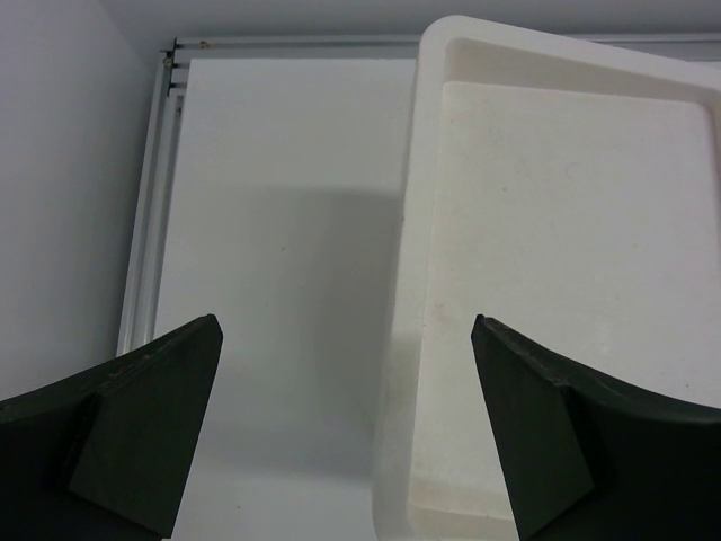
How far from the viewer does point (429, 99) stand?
0.747 ft

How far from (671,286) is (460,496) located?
157 millimetres

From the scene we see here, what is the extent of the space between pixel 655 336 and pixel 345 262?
31.8cm

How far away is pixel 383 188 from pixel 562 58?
0.279 metres

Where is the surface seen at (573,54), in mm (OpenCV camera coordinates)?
(118, -122, 246)

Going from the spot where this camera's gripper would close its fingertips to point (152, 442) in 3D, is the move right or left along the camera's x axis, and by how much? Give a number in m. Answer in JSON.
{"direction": "left", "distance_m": 0.043}

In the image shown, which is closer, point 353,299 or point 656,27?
point 353,299

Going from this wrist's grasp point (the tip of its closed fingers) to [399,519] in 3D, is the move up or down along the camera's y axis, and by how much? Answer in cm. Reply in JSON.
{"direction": "down", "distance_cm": 8.2}

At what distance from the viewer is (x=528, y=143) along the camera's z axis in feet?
0.836

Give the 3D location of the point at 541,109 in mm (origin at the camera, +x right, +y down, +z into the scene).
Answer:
(105, -95, 260)

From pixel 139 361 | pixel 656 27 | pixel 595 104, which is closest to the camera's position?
pixel 139 361

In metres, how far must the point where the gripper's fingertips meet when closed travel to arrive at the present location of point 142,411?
0.068

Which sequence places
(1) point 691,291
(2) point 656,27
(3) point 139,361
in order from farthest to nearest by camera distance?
(2) point 656,27, (1) point 691,291, (3) point 139,361

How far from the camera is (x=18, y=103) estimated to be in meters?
0.410

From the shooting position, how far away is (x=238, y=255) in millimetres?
499

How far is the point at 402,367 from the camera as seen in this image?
0.638 ft

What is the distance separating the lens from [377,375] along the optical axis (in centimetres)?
46.0

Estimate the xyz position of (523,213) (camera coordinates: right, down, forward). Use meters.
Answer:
(0.088, -0.032, 0.245)

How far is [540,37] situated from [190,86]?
45.4 cm

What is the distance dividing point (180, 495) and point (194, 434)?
16mm

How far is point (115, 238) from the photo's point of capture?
56.1 centimetres

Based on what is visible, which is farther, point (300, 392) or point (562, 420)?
point (300, 392)

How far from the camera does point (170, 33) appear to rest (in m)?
0.579

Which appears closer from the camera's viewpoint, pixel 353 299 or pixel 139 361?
pixel 139 361

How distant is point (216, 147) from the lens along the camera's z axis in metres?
0.532

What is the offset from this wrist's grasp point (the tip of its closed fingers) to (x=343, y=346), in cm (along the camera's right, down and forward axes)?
(-1.6, 6.2, 32.0)

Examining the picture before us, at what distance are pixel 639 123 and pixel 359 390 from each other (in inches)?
13.14
